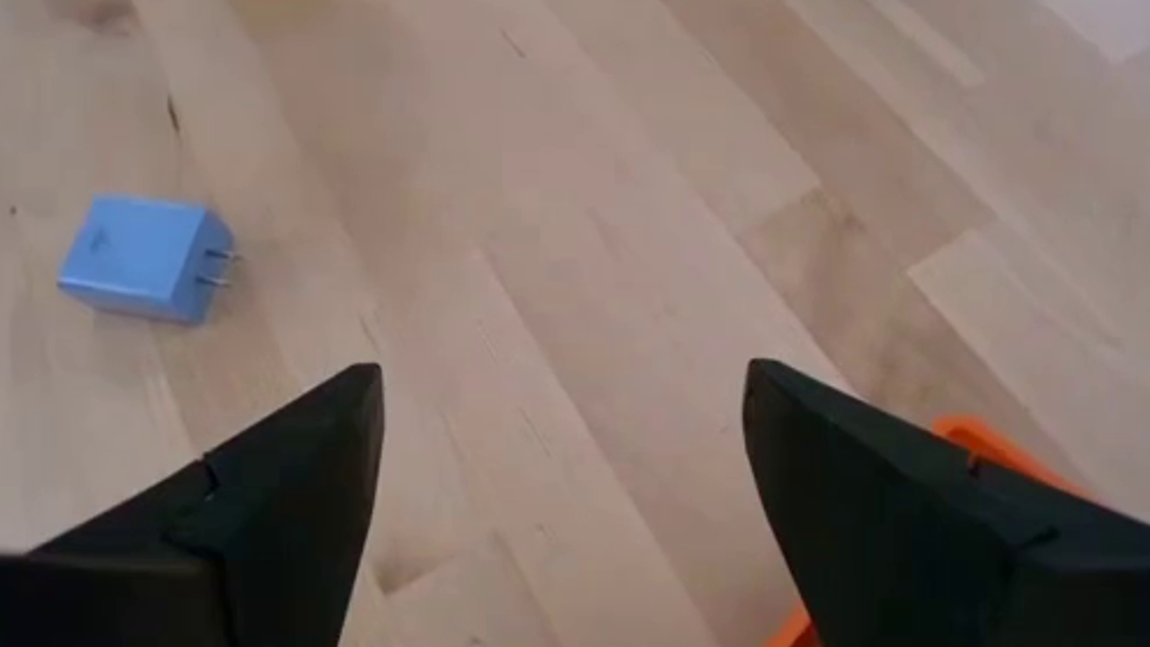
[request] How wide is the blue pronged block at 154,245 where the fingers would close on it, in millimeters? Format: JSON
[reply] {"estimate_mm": 62}
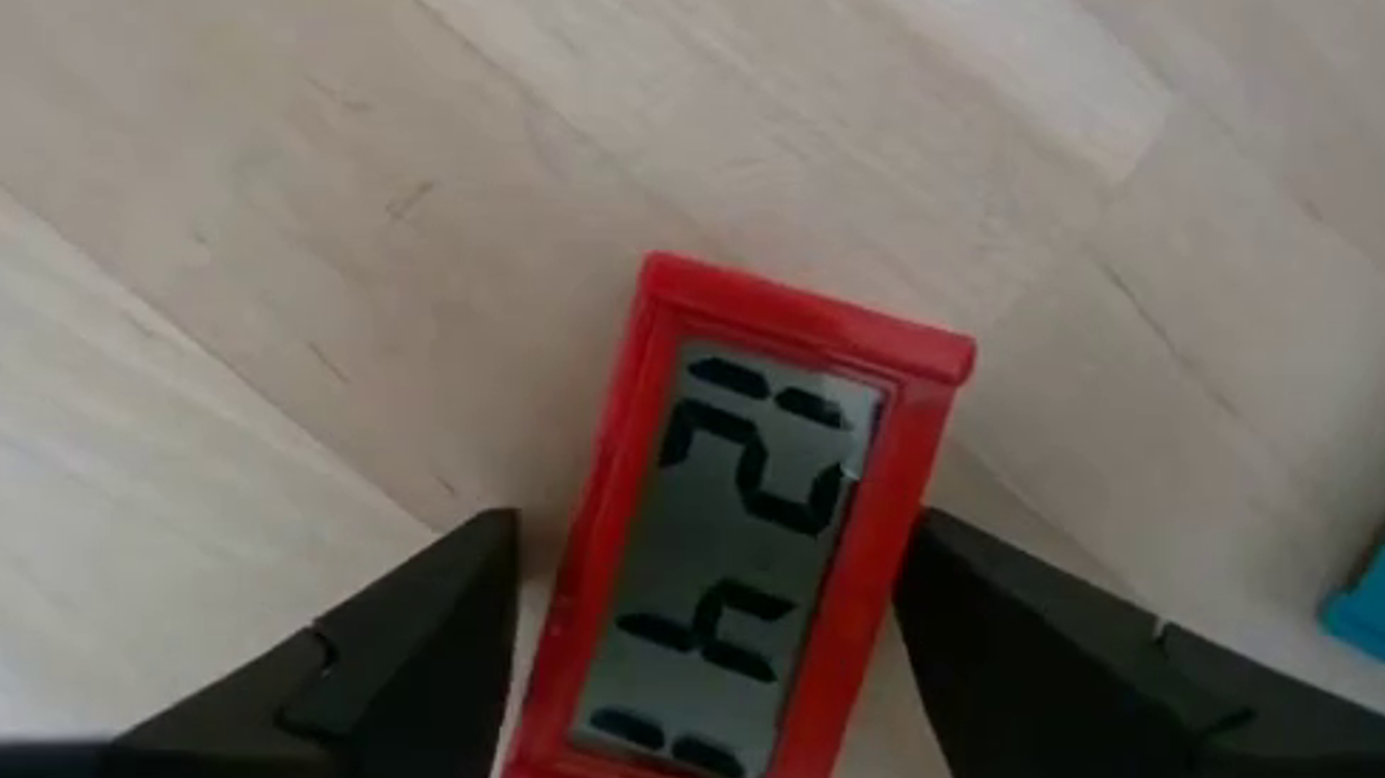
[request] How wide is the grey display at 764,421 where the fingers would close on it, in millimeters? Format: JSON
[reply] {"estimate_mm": 20}
